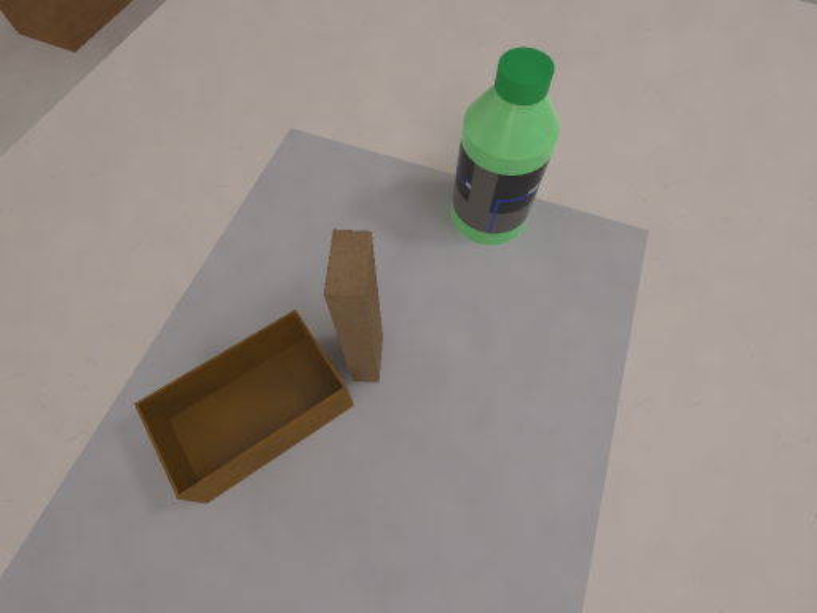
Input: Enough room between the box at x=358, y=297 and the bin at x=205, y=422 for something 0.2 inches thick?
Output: yes
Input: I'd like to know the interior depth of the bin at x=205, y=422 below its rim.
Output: 1.5 inches
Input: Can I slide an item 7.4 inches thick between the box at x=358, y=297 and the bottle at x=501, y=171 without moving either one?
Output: no
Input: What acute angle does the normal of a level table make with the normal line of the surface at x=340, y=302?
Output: 89 deg
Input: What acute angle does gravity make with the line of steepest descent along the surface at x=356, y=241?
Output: 90 deg
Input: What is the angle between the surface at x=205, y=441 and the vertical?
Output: 90 deg
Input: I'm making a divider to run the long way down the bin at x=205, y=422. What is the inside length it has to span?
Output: 3.9 inches
